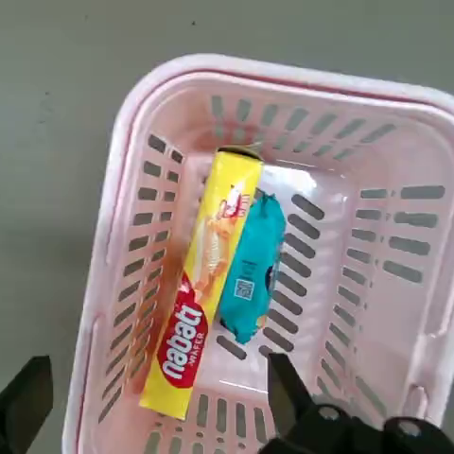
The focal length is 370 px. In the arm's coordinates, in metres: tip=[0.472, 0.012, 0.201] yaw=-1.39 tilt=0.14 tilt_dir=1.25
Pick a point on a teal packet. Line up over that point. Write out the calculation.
Teal packet: at (248, 288)
Spot straight below the gripper: (188, 299)
Offset right in the picture: about 0.044 m
Offset up in the picture: about -0.003 m
Picture right, in the arm's axes = (cos(yaw), sin(yaw)) = (cos(-1.39), sin(-1.39)) = (0.180, -0.984)
Picture up, in the arm's axes = (-sin(yaw), cos(yaw)) = (0.984, 0.180)
Move = offset right * picture right + offset up * picture up = 0.044 * (0.180, -0.984) + (-0.003) * (0.984, 0.180) = (0.005, -0.044) m
New position = tip + move = (0.472, 0.012) + (0.005, -0.044) = (0.477, -0.032) m
Length of the move = sqrt(0.005^2 + (-0.044)^2) = 0.044 m
Lined up to begin with (within 0.02 m)? 0.044 >= 0.02, so no
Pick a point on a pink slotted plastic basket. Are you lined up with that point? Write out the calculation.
Pink slotted plastic basket: at (374, 172)
Spot straight below the gripper: (188, 299)
Offset right in the picture: about 0.138 m
Offset up in the picture: about 0.090 m
Picture right, in the arm's axes = (cos(yaw), sin(yaw)) = (cos(-1.39), sin(-1.39)) = (0.180, -0.984)
Picture up, in the arm's axes = (-sin(yaw), cos(yaw)) = (0.984, 0.180)
Move = offset right * picture right + offset up * picture up = 0.138 * (0.180, -0.984) + 0.090 * (0.984, 0.180) = (0.113, -0.120) m
New position = tip + move = (0.472, 0.012) + (0.113, -0.120) = (0.585, -0.108) m
Length of the move = sqrt(0.113^2 + (-0.120)^2) = 0.165 m
Lined up (within 0.02 m)? 0.165 >= 0.02, so no
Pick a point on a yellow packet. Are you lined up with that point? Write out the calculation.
Yellow packet: at (233, 180)
Spot straight below the gripper: (188, 299)
Offset right in the picture: about 0.031 m
Offset up in the picture: about 0.082 m
Picture right, in the arm's axes = (cos(yaw), sin(yaw)) = (cos(-1.39), sin(-1.39)) = (0.180, -0.984)
Picture up, in the arm's axes = (-sin(yaw), cos(yaw)) = (0.984, 0.180)
Move = offset right * picture right + offset up * picture up = 0.031 * (0.180, -0.984) + 0.082 * (0.984, 0.180) = (0.086, -0.016) m
New position = tip + move = (0.472, 0.012) + (0.086, -0.016) = (0.558, -0.004) m
Length of the move = sqrt(0.086^2 + (-0.016)^2) = 0.087 m
Lined up (within 0.02 m)? 0.087 >= 0.02, so no
